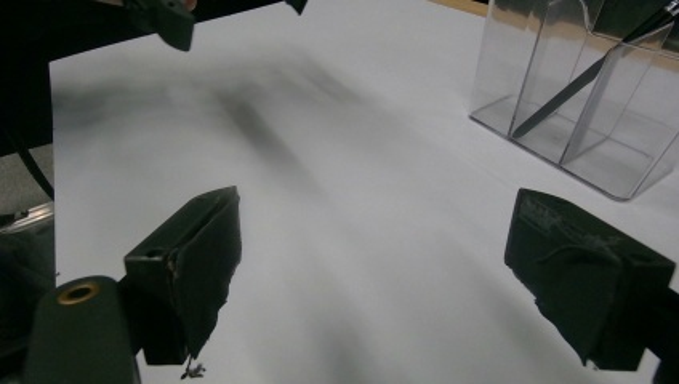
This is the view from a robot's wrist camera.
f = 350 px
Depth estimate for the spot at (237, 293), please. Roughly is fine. 0.19 meters
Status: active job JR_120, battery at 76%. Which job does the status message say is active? The active job is JR_120.
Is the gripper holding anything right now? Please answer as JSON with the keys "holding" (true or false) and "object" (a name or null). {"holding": false, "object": null}
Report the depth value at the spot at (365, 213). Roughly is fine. 0.22 meters
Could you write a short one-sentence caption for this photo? A robot gripper's dark jaws hang open over a white surface near a clear plastic organizer.
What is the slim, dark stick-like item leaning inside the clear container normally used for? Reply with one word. Writing
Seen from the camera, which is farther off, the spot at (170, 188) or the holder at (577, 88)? The spot at (170, 188)
